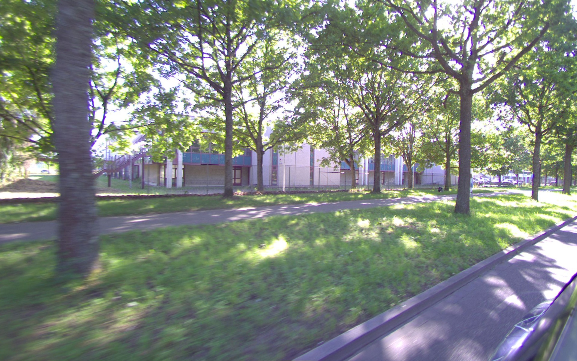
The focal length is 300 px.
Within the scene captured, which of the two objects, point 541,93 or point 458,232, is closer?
point 458,232

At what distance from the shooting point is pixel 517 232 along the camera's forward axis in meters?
7.66

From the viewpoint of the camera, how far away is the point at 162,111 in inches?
705

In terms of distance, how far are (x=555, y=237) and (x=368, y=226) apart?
492cm

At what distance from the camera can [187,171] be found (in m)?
36.7

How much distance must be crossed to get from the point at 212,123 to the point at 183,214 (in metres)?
10.8

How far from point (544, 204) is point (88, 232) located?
19.9m

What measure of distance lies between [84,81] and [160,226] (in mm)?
3682

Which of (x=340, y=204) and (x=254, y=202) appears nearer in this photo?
(x=254, y=202)

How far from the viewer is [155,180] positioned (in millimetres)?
37681

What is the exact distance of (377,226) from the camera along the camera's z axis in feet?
26.5

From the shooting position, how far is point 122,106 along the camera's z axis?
14.1 meters

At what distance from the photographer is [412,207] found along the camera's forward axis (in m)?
12.2

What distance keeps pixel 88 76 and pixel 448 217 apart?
10337 mm

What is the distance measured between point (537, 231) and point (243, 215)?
26.7 feet

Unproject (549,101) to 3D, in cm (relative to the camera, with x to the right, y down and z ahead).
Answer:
(1712, -467, 1927)

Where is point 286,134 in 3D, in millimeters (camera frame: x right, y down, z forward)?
(101, -2772, 19979)

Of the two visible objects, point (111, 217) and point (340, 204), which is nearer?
point (111, 217)

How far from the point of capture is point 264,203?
1200 centimetres

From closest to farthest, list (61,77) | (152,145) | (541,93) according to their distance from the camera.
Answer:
1. (61,77)
2. (152,145)
3. (541,93)

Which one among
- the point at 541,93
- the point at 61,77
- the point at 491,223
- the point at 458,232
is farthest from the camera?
the point at 541,93

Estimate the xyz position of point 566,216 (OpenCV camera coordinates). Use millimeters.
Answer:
(10366, 1385, 10969)

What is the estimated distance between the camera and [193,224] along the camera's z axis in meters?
7.01
